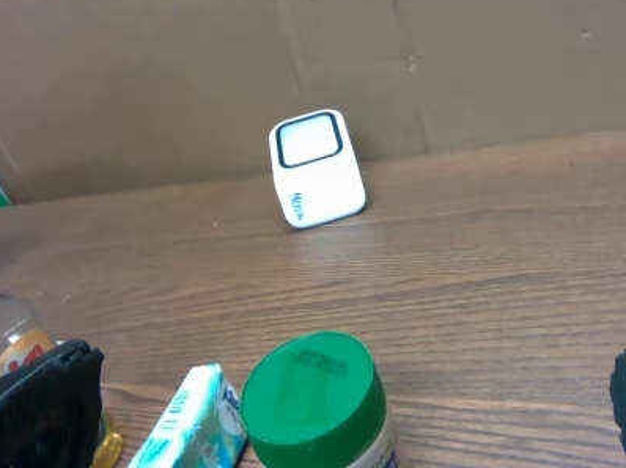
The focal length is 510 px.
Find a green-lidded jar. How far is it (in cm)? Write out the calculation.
Pixel: (316, 418)
Edge pixels: (243, 399), (386, 399)
Size in the image = 386 − 243 = 143 px
Physical size ≈ 6.6 cm
Depth = focal length × physical size / size in the image = 510 × 6.6 / 143 = 23.5 cm
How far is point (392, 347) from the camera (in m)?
0.361
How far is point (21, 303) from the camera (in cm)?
27.7
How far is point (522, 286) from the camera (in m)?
0.385
